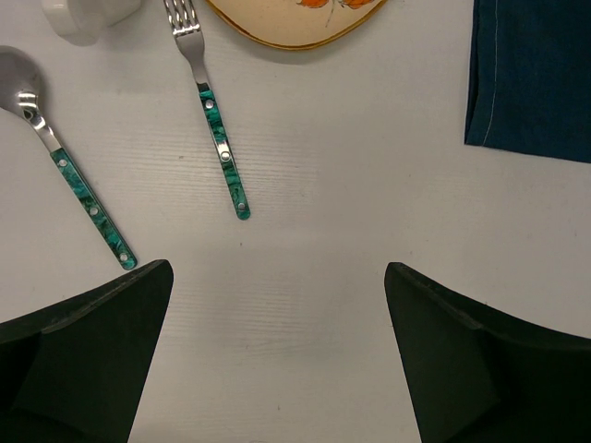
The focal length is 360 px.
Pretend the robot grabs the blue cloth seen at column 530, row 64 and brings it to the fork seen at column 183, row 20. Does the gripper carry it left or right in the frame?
Left

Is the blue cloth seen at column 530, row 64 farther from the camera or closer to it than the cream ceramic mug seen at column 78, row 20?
Farther

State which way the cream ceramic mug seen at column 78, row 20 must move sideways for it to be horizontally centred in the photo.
Right

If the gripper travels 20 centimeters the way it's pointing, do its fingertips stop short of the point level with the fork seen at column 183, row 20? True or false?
True

